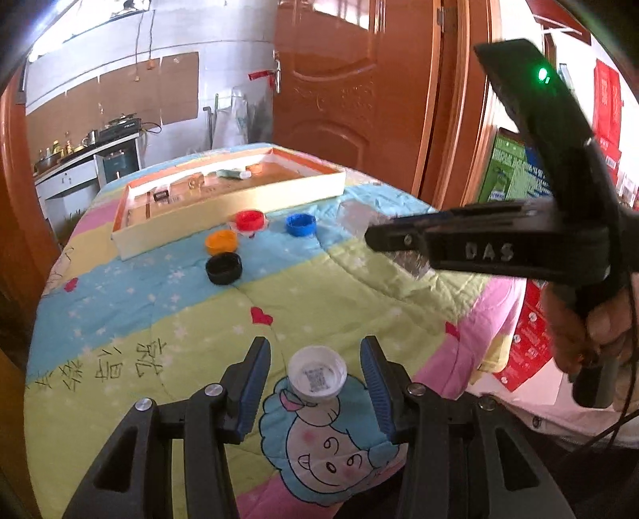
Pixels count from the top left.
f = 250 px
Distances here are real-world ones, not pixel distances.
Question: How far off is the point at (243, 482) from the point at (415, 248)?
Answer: Close to 15.6 cm.

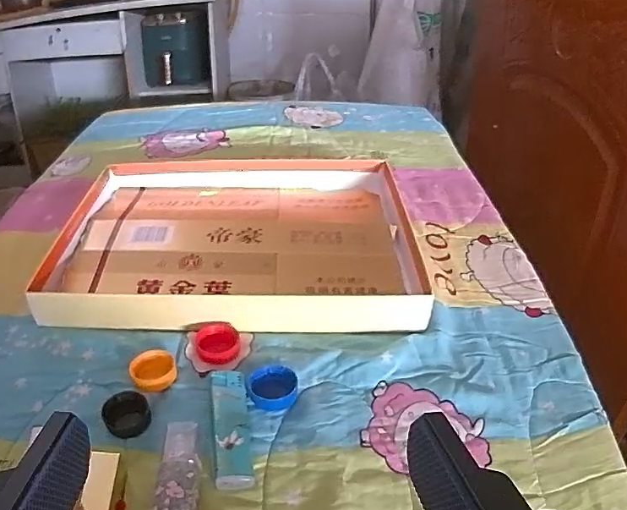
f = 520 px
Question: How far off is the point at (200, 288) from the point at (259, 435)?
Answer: Close to 14.9 cm.

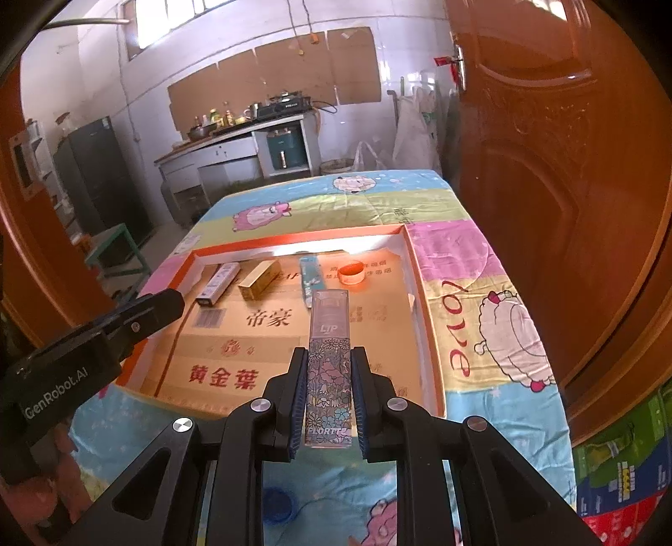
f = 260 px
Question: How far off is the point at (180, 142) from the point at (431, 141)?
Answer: Close to 180.6 cm.

